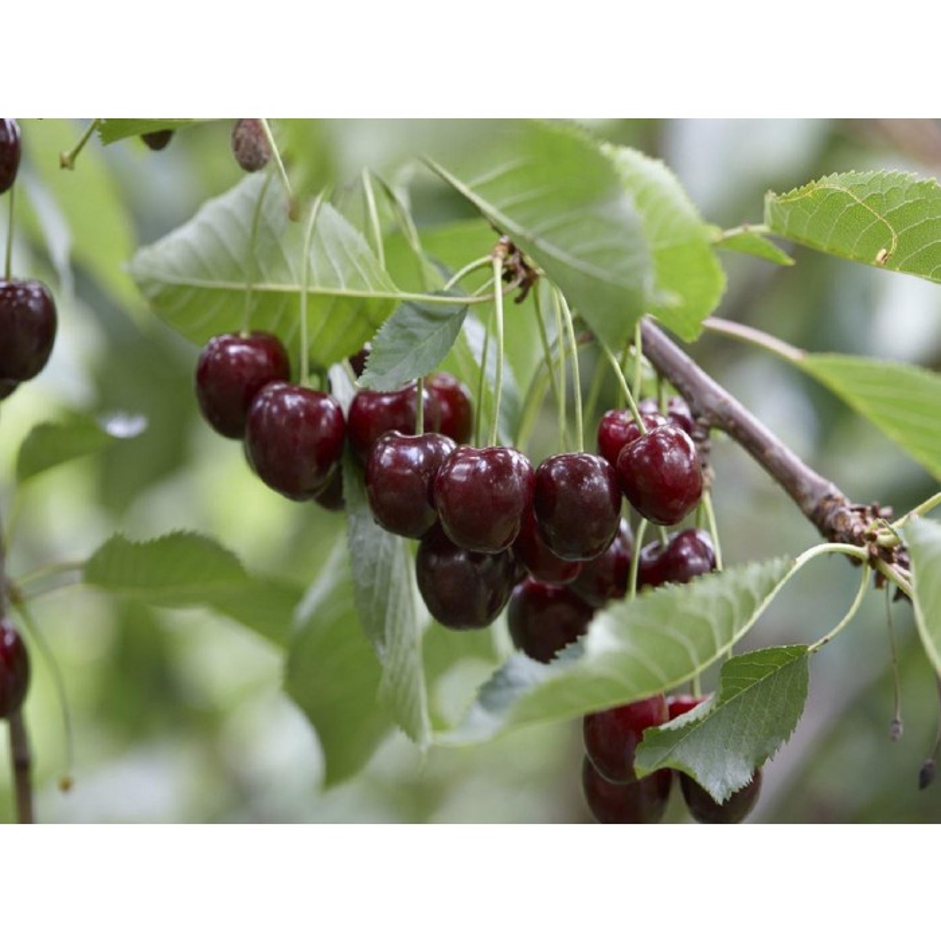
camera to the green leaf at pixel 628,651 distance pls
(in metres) roughly 0.35 m
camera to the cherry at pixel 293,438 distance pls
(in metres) roughly 0.44 m
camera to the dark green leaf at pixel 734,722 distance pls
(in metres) roughly 0.41 m
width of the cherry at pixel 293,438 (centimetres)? roughly 2 cm
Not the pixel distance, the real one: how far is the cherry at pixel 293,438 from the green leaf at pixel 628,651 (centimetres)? roughly 12 cm
